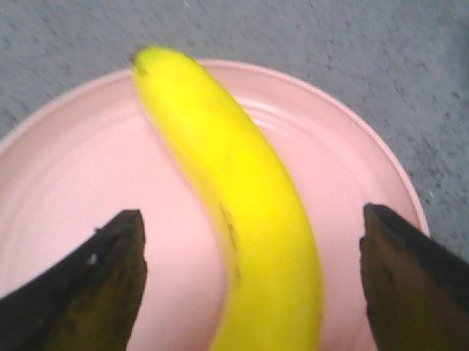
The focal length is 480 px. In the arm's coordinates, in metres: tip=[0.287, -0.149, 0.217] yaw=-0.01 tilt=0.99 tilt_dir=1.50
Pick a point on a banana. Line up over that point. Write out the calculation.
Banana: at (265, 340)
Spot straight below the gripper: (228, 324)
Gap right in the image: about 0.011 m
Gap up in the image: about -0.006 m
Image right, in the arm's axes = (cos(yaw), sin(yaw)) = (cos(-0.01), sin(-0.01)) = (1.000, -0.010)
Image up, in the arm's axes = (-sin(yaw), cos(yaw)) = (0.010, 1.000)
Move = gap right * image right + gap up * image up = 0.011 * (1.000, -0.010) + (-0.006) * (0.010, 1.000) = (0.011, -0.006) m
Target = tip + move = (0.287, -0.149) + (0.011, -0.006) = (0.298, -0.155) m
Length of the move = sqrt(0.011^2 + (-0.006)^2) = 0.013 m
Lined up before the move (within 0.02 m)? 0.013 < 0.02, so yes
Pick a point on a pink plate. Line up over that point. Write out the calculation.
Pink plate: at (87, 160)
Spot straight below the gripper: (228, 324)
Gap right in the image: about -0.070 m
Gap up in the image: about 0.082 m
Image right, in the arm's axes = (cos(yaw), sin(yaw)) = (cos(-0.01), sin(-0.01)) = (1.000, -0.010)
Image up, in the arm's axes = (-sin(yaw), cos(yaw)) = (0.010, 1.000)
Move = gap right * image right + gap up * image up = -0.070 * (1.000, -0.010) + 0.082 * (0.010, 1.000) = (-0.069, 0.083) m
Target = tip + move = (0.287, -0.149) + (-0.069, 0.083) = (0.218, -0.066) m
Length of the move = sqrt((-0.069)^2 + 0.083^2) = 0.108 m
Lined up before the move (within 0.02 m)? 0.108 >= 0.02, so no
